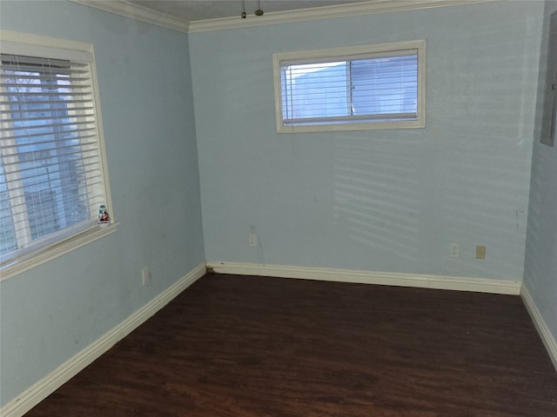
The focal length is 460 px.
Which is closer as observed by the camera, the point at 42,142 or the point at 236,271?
the point at 42,142

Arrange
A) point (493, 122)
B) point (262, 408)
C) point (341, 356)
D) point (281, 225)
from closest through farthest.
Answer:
1. point (262, 408)
2. point (341, 356)
3. point (493, 122)
4. point (281, 225)

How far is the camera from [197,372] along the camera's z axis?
2752 mm

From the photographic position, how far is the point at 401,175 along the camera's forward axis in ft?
12.2

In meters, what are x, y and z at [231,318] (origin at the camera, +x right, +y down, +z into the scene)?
(-0.35, 0.82, 3.44)

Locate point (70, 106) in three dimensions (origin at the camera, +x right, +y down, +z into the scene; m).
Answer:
(-1.24, -0.61, 2.76)

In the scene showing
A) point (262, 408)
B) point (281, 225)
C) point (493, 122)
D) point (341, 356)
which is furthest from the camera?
point (281, 225)

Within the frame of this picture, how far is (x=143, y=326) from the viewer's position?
3371 mm

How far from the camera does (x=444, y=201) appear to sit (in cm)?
365

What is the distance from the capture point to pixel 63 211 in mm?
2762

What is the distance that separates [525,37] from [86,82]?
296cm

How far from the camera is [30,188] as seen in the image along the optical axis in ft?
8.18

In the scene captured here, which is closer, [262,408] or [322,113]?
[262,408]

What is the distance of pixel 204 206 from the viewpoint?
429cm

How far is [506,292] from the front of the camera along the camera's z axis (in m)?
3.63

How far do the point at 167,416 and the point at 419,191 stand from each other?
246 centimetres

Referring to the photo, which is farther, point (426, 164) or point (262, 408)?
point (426, 164)

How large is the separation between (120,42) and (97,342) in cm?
199

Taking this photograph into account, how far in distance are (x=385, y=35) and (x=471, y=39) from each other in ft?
1.99

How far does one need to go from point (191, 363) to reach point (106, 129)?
5.22 ft

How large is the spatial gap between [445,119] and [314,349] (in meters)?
1.97

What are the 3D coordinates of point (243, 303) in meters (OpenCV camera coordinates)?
(-0.28, 0.76, 3.69)

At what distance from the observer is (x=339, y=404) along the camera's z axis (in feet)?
7.88
